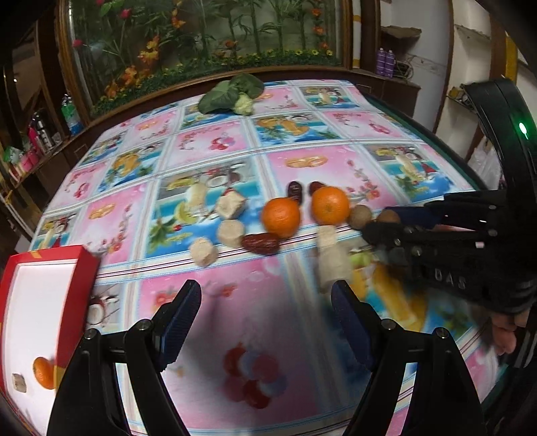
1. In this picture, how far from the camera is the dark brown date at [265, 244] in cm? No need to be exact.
16 centimeters.
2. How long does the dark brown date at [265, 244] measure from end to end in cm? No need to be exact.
3 centimeters.
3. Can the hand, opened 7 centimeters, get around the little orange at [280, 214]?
Yes.
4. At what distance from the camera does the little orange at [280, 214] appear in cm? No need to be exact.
16 centimeters.
